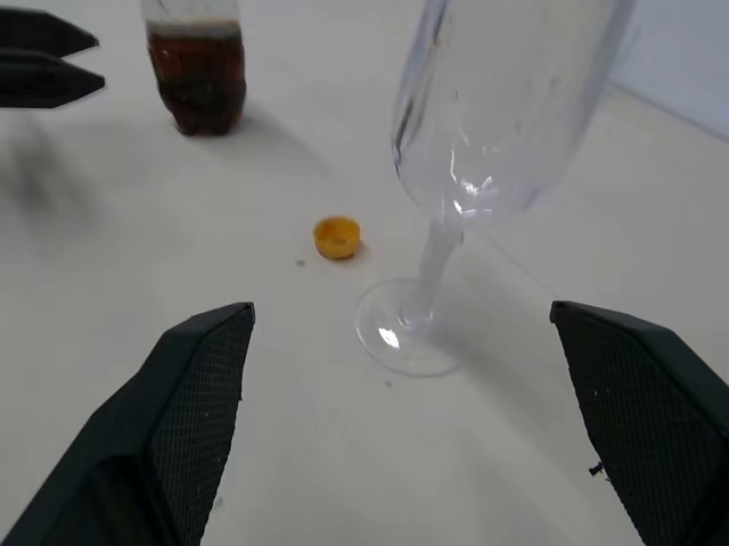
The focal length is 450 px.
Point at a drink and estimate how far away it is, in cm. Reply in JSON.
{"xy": [198, 57], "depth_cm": 30.6}
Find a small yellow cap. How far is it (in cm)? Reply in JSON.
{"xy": [337, 232], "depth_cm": 28.9}
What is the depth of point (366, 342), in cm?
24.5
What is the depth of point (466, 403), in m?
0.226
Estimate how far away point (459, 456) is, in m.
0.205
